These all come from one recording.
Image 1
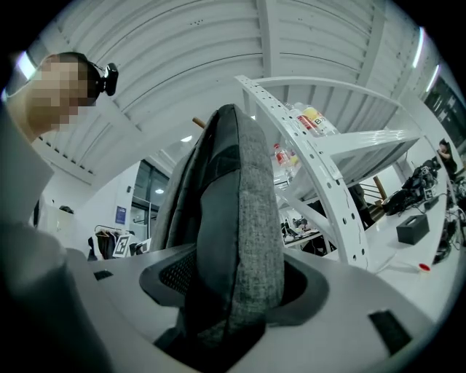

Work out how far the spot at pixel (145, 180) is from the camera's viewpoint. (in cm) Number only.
316.6
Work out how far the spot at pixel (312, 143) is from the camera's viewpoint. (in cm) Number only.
16.3
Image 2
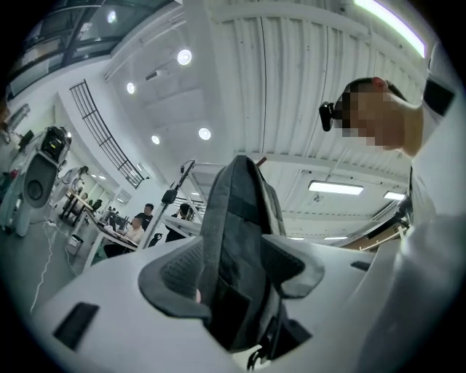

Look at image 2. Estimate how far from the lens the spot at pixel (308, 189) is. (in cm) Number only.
149.4
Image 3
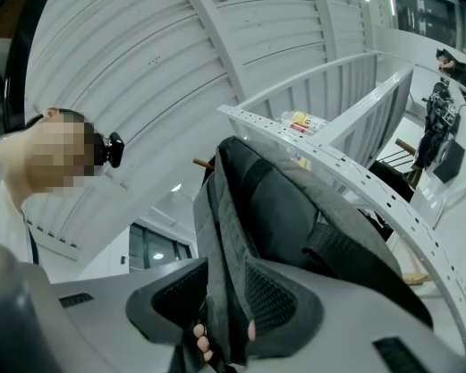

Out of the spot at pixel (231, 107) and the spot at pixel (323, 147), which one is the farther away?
spot at pixel (231, 107)
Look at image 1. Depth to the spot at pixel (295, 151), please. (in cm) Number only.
18.1
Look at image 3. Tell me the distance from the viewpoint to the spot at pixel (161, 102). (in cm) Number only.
108.1
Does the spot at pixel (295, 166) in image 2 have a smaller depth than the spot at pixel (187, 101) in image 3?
nope
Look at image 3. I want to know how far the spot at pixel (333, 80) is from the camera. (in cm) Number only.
59.7
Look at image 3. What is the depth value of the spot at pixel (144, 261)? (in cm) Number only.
299.3
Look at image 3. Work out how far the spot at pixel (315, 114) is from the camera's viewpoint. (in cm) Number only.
71.5
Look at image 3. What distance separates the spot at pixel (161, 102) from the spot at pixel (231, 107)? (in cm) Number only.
99.7
